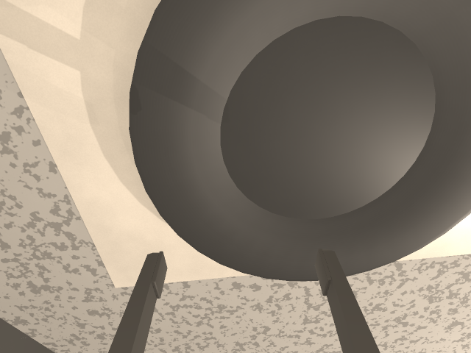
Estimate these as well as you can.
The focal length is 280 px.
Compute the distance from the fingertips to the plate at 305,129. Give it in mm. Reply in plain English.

The straight-line distance between the gripper tips and the plate is 89 mm.

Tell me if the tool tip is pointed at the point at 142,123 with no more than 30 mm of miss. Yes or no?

no

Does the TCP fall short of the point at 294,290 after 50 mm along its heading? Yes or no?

yes

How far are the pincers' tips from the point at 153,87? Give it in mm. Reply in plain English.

The point at 153,87 lies roughly 91 mm from the fingertips.

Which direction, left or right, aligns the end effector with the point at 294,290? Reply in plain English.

To line up with the point at 294,290, the gripper must shift right.

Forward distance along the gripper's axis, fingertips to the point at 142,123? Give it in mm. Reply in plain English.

Measured along the approach axis, the fingertips are short of the point at 142,123 by 59 mm.

